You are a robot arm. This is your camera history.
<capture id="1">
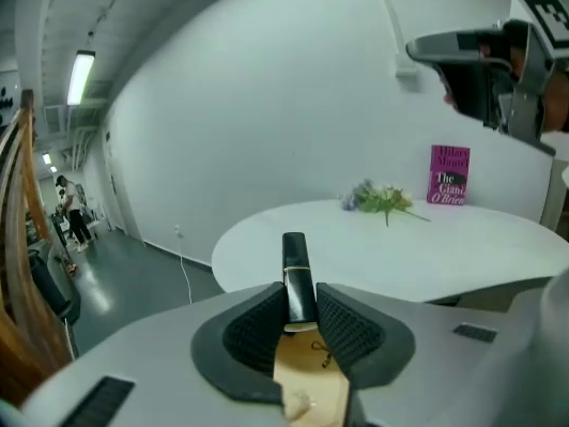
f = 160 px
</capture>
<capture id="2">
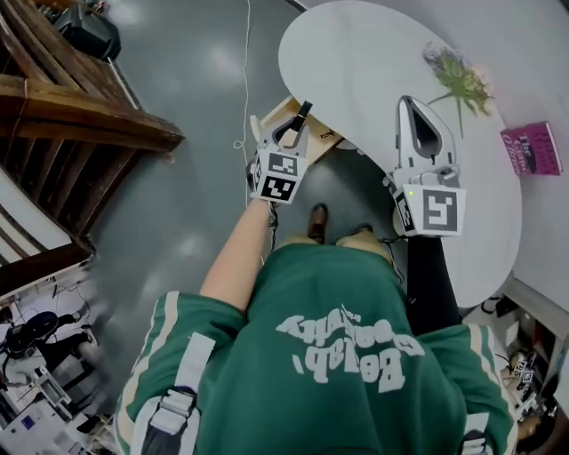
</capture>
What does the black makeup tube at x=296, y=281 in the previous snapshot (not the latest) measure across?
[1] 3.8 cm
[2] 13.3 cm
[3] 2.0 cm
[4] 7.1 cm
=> [3] 2.0 cm
